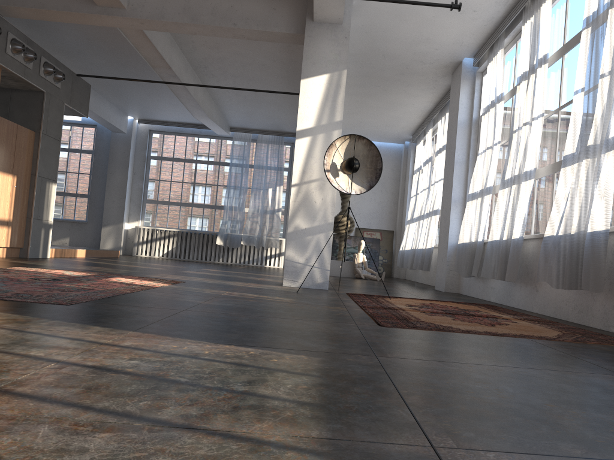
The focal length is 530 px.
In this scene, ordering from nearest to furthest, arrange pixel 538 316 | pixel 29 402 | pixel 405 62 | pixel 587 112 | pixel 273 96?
pixel 29 402 → pixel 587 112 → pixel 538 316 → pixel 405 62 → pixel 273 96

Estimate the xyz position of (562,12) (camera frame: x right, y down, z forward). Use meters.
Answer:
(2.66, -2.63, 6.09)

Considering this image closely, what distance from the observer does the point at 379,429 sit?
4.29ft

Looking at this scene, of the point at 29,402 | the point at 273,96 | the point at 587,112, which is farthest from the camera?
the point at 273,96

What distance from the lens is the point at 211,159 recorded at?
15714mm

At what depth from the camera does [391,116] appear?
1291 cm

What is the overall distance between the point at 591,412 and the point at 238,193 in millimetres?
14484

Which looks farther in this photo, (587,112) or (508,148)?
(508,148)

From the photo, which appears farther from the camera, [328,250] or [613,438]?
[328,250]

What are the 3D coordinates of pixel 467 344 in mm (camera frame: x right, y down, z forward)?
(755, 565, 2908)

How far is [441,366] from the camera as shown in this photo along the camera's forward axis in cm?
220

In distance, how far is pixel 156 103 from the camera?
13.6 metres

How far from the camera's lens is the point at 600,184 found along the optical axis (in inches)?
174

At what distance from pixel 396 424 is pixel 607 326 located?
3.73m

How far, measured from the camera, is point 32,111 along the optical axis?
8606 mm

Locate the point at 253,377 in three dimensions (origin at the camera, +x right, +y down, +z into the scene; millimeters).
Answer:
(-248, 444, 1732)

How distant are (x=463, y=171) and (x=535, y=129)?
287cm

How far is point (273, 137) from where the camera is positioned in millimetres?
15594

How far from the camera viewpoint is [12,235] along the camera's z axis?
821 centimetres

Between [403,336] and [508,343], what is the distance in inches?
24.9

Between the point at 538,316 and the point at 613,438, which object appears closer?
the point at 613,438

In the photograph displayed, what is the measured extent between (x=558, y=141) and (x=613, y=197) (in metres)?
1.82

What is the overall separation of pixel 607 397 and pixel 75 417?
1707mm
